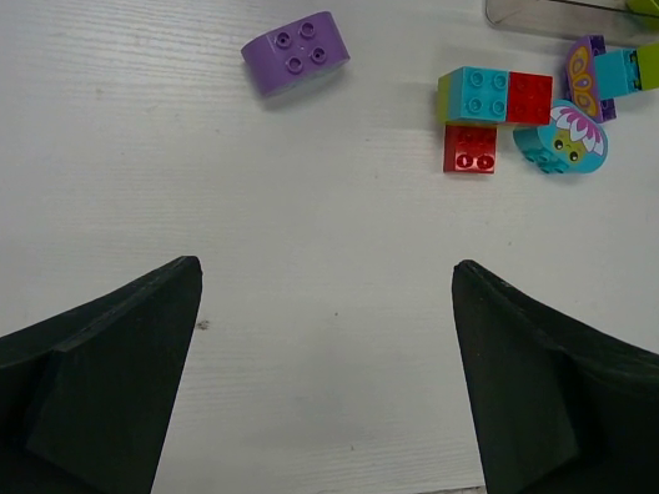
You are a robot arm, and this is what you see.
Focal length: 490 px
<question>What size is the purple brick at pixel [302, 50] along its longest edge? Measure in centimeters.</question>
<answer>About 5.9 cm, I think.</answer>
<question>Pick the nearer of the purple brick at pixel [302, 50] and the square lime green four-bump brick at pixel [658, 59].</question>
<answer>That would be the purple brick.</answer>
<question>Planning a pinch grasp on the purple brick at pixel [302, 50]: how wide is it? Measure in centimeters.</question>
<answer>Around 3.3 cm across.</answer>
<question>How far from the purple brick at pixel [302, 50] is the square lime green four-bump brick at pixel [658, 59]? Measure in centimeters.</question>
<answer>roughly 25.3 cm</answer>
